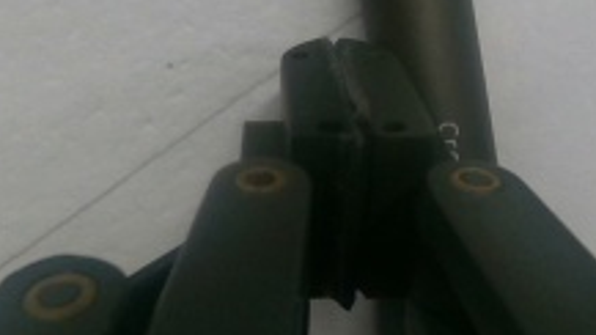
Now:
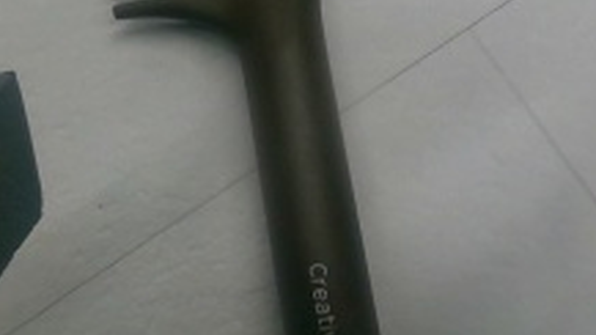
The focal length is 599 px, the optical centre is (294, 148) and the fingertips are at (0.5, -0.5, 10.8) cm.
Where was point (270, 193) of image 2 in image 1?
[384, 40]
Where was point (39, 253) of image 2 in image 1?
[102, 122]
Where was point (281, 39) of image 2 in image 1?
out of view
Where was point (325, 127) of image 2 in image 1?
out of view
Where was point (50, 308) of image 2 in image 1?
[119, 186]
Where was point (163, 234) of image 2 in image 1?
[246, 98]
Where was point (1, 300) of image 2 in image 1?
[61, 178]
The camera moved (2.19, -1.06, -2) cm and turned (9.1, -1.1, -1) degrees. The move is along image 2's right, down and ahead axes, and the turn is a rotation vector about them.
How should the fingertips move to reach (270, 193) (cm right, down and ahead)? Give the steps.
Same point in image 1: (384, 40)
Lens distortion: small
With the camera's turn undone = (384, 40) rotated by (-9.1, 1.1, 1) degrees = (395, 138)
Shift in x = 395 − 270 = 125 px
Pixels from centre = 395 − 294 = 101 px
Depth = (focal length × move right − pixels from centre × move ahead) ÷ shift = (599 × 2.19 − 101 × (-2)) ÷ 125 = (1311.81 − (-202)) ÷ 125 = 1513.81 ÷ 125 = 12.1 cm
Right of the camera = (x − centre x) × depth ÷ focal length = (270 − 294) × 12.1 ÷ 599 = -0.5 cm
Down from the camera = (y − centre y) × depth ÷ focal length = (193 − 148) × 12.1 ÷ 599 = 0.9 cm
From the fingertips = (right, down, depth) − fingertips = (-0.5, 0.9, 12.1) − (0.5, -0.5, 10.8) = (-1.0, 1.4, 1.3) cm
If I closed now, would that point be between the fingertips? maybe
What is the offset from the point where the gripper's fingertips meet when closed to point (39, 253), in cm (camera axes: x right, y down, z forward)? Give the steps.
Same point in image 1: (102, 122)
Lens distortion: small
With the camera's turn undone = (102, 122) rotated by (-9.1, 1.1, 1) degrees = (113, 214)
Shift in x = 113 − 39 = 74 px
Pixels from centre = 113 − 294 = -181 px
Depth = (focal length × move right − pixels from centre × move ahead) ÷ shift = (599 × 2.19 − (-181) × (-2)) ÷ 74 = (1311.81 − 362) ÷ 74 = 949.81 ÷ 74 = 12.8 cm
Right of the camera = (x − centre x) × depth ÷ focal length = (39 − 294) × 12.8 ÷ 599 = -5.4 cm
Down from the camera = (y − centre y) × depth ÷ focal length = (253 − 148) × 12.8 ÷ 599 = 2.2 cm
From the fingertips = (right, down, depth) − fingertips = (-5.4, 2.2, 12.8) − (0.5, -0.5, 10.8) = (-5.9, 2.7, 2.0) cm
If I closed now, would that point be between the fingertips? no
